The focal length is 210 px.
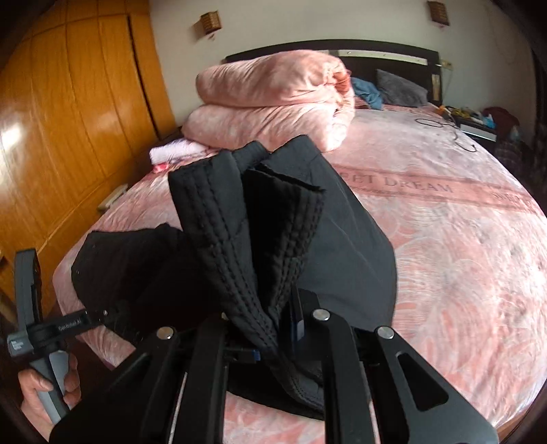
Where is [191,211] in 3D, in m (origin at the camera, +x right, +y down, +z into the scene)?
(-0.025, -0.004, 0.060)

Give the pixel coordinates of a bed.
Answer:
[462, 256]

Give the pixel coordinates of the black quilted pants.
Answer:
(246,239)

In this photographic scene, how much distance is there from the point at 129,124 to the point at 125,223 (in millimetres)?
1670

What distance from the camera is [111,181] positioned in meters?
1.443

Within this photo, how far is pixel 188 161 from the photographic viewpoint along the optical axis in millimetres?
801

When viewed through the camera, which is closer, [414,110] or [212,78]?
[212,78]

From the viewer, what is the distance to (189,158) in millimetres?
811

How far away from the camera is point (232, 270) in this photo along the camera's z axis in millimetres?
70

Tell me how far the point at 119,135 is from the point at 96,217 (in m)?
0.786

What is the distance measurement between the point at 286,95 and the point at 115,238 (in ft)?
2.101

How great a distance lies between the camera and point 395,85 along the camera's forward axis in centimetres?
110.9

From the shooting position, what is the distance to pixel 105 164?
4.421ft

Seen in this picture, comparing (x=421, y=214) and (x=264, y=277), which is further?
(x=421, y=214)

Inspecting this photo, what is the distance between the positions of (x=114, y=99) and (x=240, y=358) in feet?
7.336

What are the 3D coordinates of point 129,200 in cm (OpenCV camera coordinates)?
(-55.3, -9.1, 66.2)

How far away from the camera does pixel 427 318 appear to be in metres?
0.214

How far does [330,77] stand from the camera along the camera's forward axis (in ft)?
2.072
